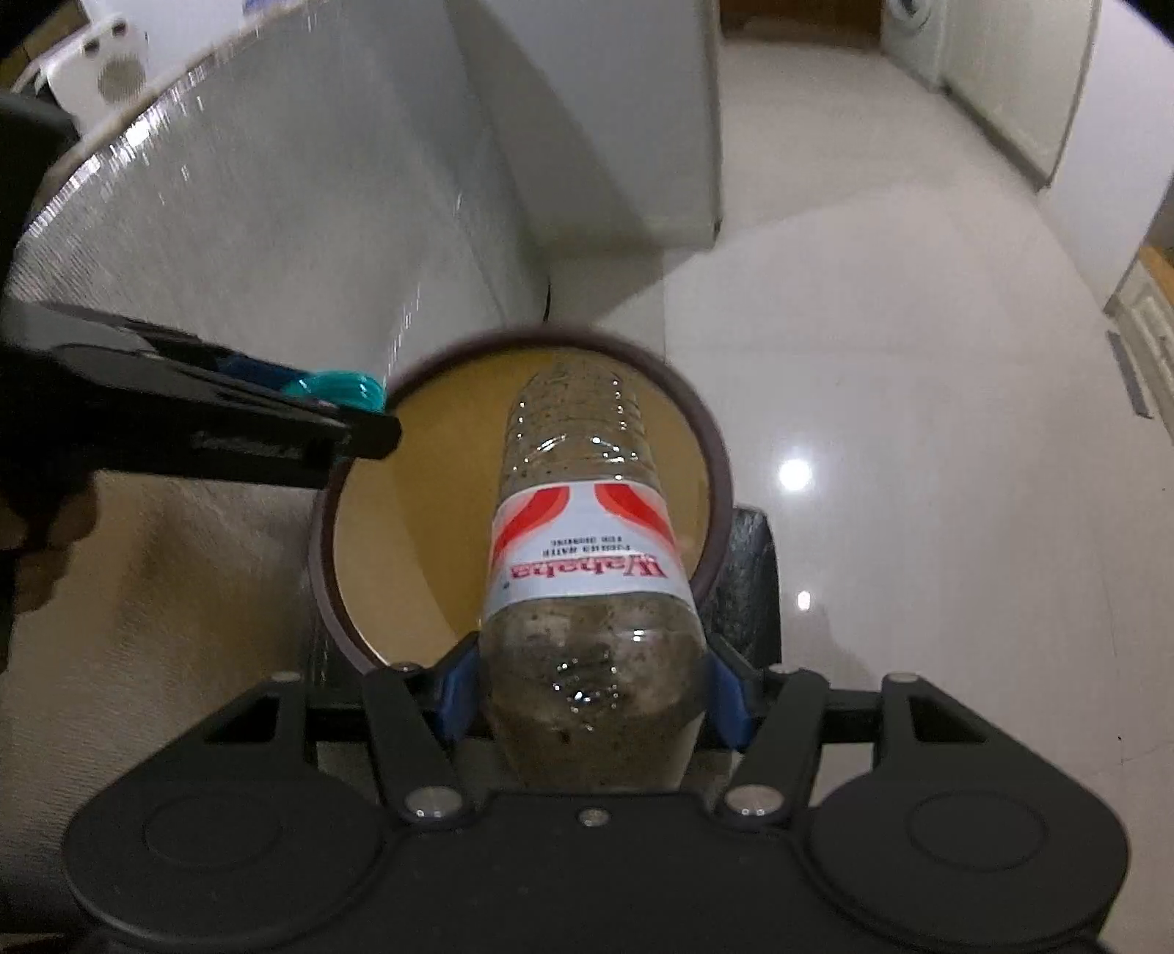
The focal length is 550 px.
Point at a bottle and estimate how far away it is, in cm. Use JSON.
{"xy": [593, 641], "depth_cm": 10.9}
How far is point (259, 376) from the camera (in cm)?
19.0
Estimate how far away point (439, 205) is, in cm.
61.1
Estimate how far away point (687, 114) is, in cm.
80.1
